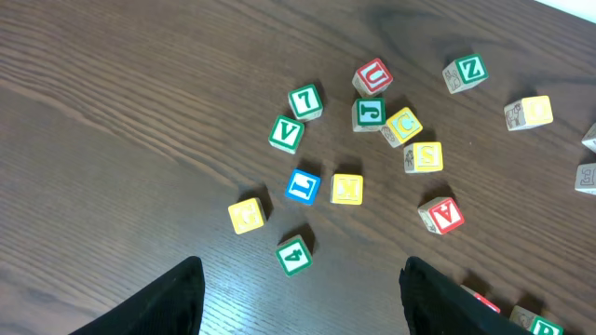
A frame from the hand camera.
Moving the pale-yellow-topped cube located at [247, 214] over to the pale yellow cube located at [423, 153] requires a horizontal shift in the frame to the right.
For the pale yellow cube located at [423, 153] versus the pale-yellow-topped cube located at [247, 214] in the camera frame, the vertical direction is up.
